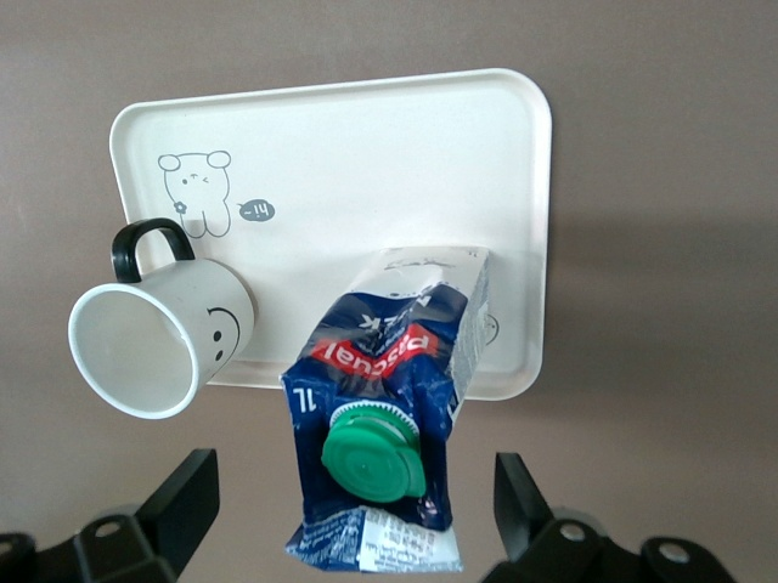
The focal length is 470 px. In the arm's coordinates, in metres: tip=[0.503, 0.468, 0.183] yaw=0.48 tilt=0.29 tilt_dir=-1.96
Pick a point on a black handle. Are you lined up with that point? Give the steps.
Black handle: pixel (125, 242)
Spot straight below the gripper: (361, 464)
Error right in the image ≈ -0.187 m
Error up in the image ≈ 0.050 m
Image right, in the arm's axes = (cos(yaw), sin(yaw)) = (cos(0.48), sin(0.48)) = (0.887, 0.462)
Image up, in the arm's axes = (-sin(yaw), cos(yaw)) = (-0.462, 0.887)
Move = error right × image right + error up × image up = -0.187 × (0.887, 0.462) + 0.050 × (-0.462, 0.887) = (-0.189, -0.042) m
New position = tip + move = (0.503, 0.468) + (-0.189, -0.042) = (0.314, 0.426) m
Distance to move = √((-0.189)² + (-0.042)²) = 0.194 m
Lined up (within 0.02 m)? 0.194 ≥ 0.02, so no
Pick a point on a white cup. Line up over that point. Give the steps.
White cup: pixel (152, 337)
Spot straight below the gripper: (361, 464)
Error right in the image ≈ -0.207 m
Error up in the image ≈ -0.030 m, ignoring height (the point only appears above the landing spot because of the viewpoint)
Image right, in the arm's axes = (cos(yaw), sin(yaw)) = (cos(0.48), sin(0.48)) = (0.887, 0.462)
Image up, in the arm's axes = (-sin(yaw), cos(yaw)) = (-0.462, 0.887)
Move = error right × image right + error up × image up = -0.207 × (0.887, 0.462) + (-0.030) × (-0.462, 0.887) = (-0.170, -0.122) m
New position = tip + move = (0.503, 0.468) + (-0.170, -0.122) = (0.333, 0.346) m
Distance to move = √((-0.170)² + (-0.122)²) = 0.209 m
Already lined up (within 0.02 m)? 0.209 ≥ 0.02, so no
